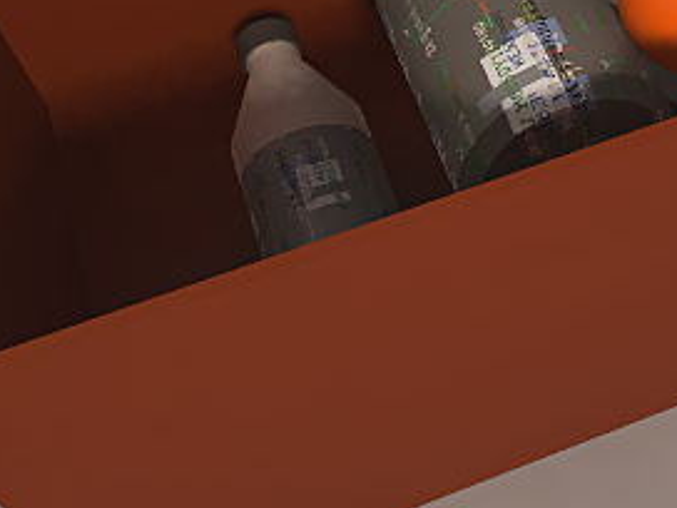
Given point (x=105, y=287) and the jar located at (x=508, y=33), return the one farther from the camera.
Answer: point (x=105, y=287)
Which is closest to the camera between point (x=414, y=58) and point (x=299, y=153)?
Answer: point (x=414, y=58)
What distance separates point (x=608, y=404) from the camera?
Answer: around 47.8 cm
